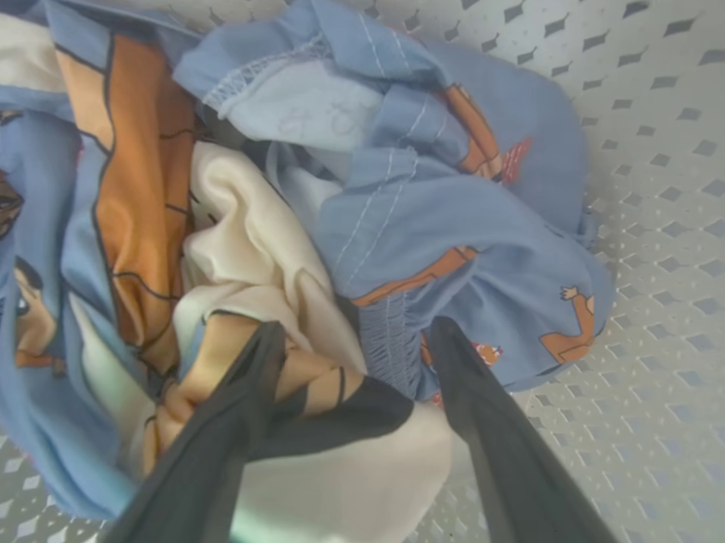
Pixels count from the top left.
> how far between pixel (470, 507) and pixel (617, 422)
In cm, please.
7.8 centimeters
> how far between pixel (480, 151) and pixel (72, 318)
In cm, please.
12.5 centimeters
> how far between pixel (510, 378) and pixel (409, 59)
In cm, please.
11.0 centimeters
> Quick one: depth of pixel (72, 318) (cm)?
10.4 centimeters
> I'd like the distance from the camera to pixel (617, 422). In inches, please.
5.3 inches
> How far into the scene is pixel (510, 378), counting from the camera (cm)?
13.3 centimeters
